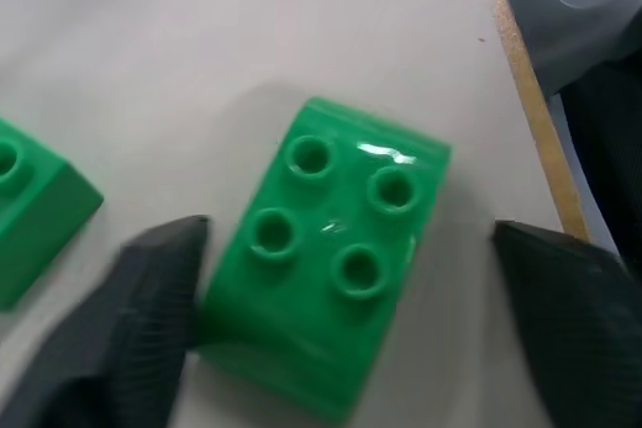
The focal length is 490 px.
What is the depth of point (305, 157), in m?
0.092
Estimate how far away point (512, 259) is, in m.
0.092
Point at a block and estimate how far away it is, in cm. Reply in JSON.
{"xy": [296, 311], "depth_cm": 8.0}
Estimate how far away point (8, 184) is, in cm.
8.8
